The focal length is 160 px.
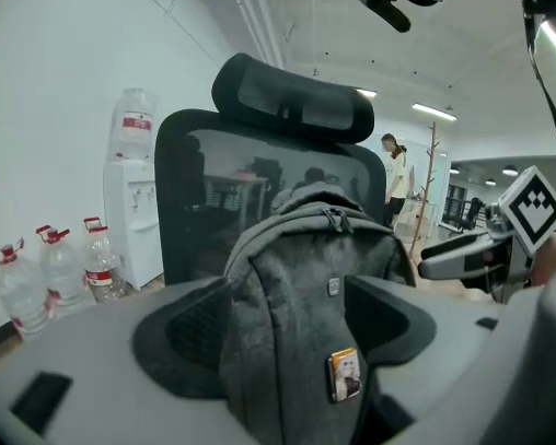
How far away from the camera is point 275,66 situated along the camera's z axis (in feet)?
6.338

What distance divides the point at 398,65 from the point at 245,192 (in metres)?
4.283

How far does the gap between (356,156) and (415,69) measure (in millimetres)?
4193

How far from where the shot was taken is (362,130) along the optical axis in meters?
0.316

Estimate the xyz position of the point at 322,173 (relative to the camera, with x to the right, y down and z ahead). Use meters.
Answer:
(0.095, -0.105, 0.336)

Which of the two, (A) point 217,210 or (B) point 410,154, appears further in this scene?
(B) point 410,154

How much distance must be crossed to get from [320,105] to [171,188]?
34.1 centimetres

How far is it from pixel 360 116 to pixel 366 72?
3819mm

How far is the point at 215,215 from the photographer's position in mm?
278

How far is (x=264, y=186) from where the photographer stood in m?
0.302

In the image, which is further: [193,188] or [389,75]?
[389,75]

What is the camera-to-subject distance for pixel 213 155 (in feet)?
0.861

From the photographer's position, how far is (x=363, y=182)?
0.368 m

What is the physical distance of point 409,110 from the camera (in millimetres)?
2956

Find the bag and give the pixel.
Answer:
[299, 324]

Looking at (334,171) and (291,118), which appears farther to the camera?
(334,171)

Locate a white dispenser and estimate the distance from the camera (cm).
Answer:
[132,203], 81.1 cm

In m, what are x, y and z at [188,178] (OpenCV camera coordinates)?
(-0.148, -0.069, 0.251)

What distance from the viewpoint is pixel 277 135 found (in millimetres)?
300
